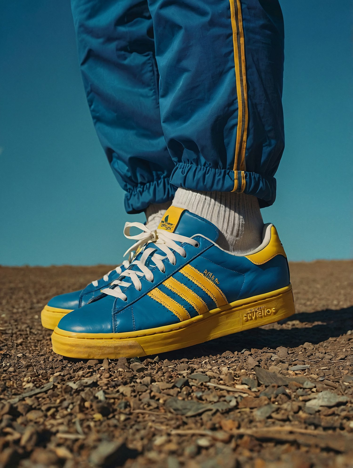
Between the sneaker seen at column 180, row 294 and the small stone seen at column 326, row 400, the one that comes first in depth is the small stone.
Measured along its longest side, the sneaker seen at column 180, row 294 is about 30cm.
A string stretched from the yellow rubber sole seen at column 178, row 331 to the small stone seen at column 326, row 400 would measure 20cm.
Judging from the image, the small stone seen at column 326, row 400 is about 4cm long.
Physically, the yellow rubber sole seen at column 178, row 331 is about 29cm in length.
